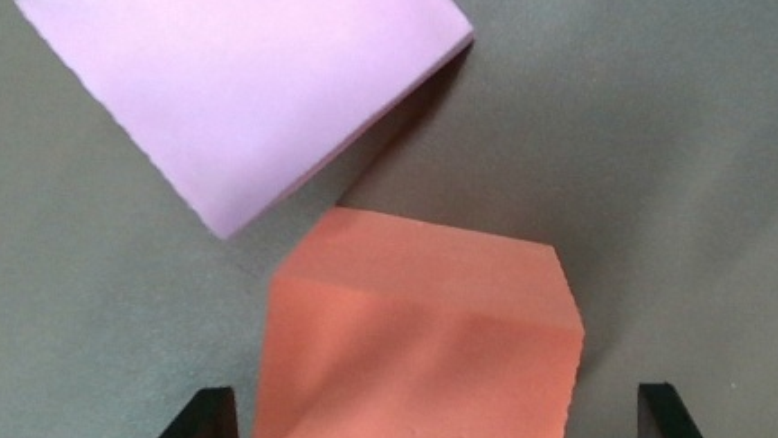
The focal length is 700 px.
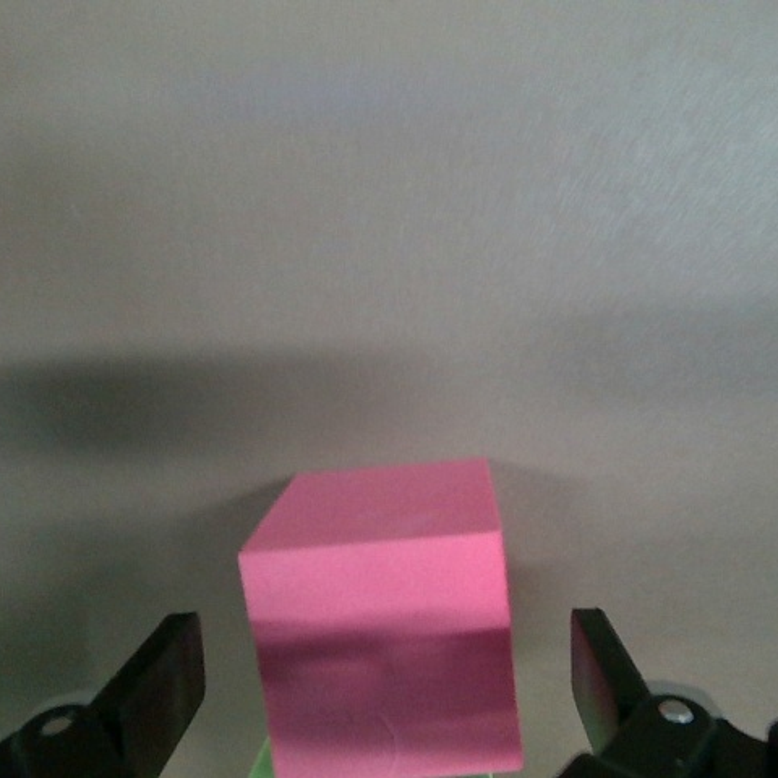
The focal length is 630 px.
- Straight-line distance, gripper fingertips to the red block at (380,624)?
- 3.0 centimetres from the fingertips.
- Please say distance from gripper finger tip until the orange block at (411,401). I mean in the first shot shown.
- 3.1 centimetres away.
